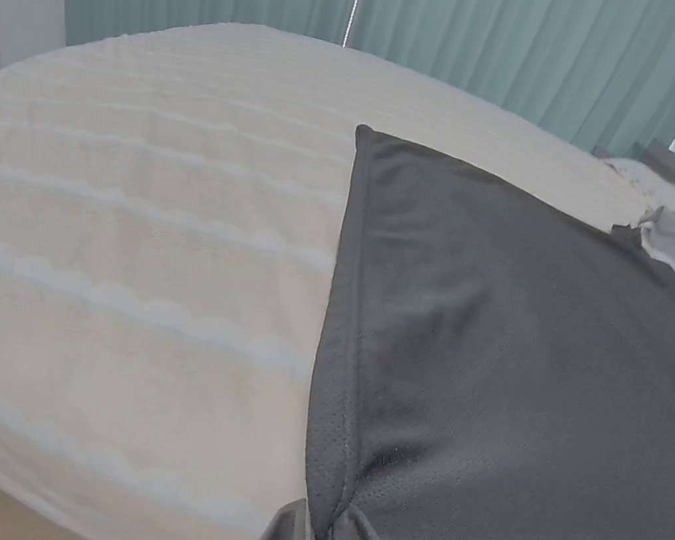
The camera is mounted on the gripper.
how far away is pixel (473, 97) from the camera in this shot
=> It's about 1.158m away.
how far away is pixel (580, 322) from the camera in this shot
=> It's about 0.237m away.
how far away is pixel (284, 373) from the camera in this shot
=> It's about 0.152m away.
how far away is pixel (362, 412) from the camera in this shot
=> It's about 0.136m away.
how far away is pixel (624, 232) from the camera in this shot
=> It's about 0.477m away.
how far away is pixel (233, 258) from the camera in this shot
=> It's about 0.197m away.
